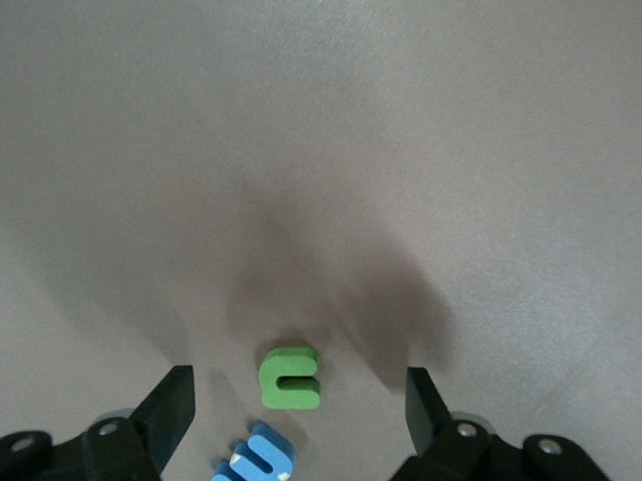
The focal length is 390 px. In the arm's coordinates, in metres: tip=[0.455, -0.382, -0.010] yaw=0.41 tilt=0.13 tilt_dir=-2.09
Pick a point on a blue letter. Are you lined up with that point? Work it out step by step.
Blue letter: pixel (256, 458)
Going straight down, the gripper lands at: (299, 391)
Gap right in the image ~ -0.018 m
Gap up in the image ~ -0.029 m
Image right, in the arm's axes = (cos(yaw), sin(yaw)) = (cos(0.41), sin(0.41)) = (0.917, 0.399)
Image up, in the arm's axes = (-sin(yaw), cos(yaw)) = (-0.399, 0.917)
Move = gap right * image right + gap up * image up = -0.018 * (0.917, 0.399) + (-0.029) * (-0.399, 0.917) = (-0.005, -0.034) m
New position = tip + move = (0.455, -0.382) + (-0.005, -0.034) = (0.450, -0.416) m
Length of the move = sqrt((-0.005)**2 + (-0.034)**2) = 0.034 m
Lined up (within 0.02 m)? 0.034 >= 0.02, so no
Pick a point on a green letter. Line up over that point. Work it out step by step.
Green letter: pixel (291, 378)
Going straight down, the gripper lands at: (299, 391)
Gap right in the image ~ -0.002 m
Gap up in the image ~ 0.008 m
Image right, in the arm's axes = (cos(yaw), sin(yaw)) = (cos(0.41), sin(0.41)) = (0.917, 0.399)
Image up, in the arm's axes = (-sin(yaw), cos(yaw)) = (-0.399, 0.917)
Move = gap right * image right + gap up * image up = -0.002 * (0.917, 0.399) + 0.008 * (-0.399, 0.917) = (-0.005, 0.007) m
New position = tip + move = (0.455, -0.382) + (-0.005, 0.007) = (0.450, -0.375) m
Length of the move = sqrt((-0.005)**2 + 0.007**2) = 0.009 m
Already lined up (within 0.02 m)? 0.009 < 0.02, so yes
